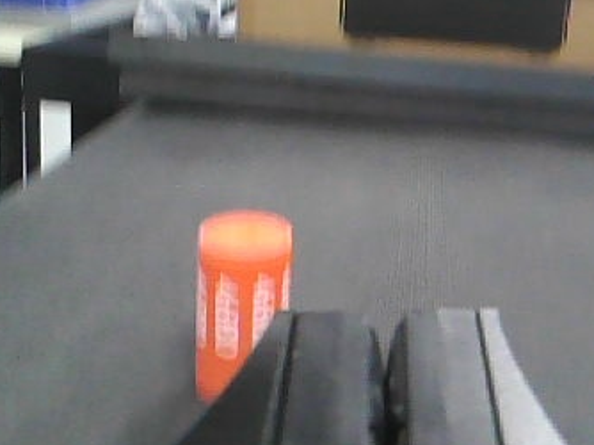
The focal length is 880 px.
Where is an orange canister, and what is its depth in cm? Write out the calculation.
Location: (244, 303)
Edge pixels: (196, 304), (286, 307)
Size in the image = sqrt((286 - 196)^2 + (307 - 304)^2) = 90 px
Real size: about 4.3 cm
Depth = focal length * real size / size in the image = 880 * 4.3 / 90 = 42.0 cm
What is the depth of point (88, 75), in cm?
129.0
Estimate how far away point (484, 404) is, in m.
0.090
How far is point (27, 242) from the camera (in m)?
0.600
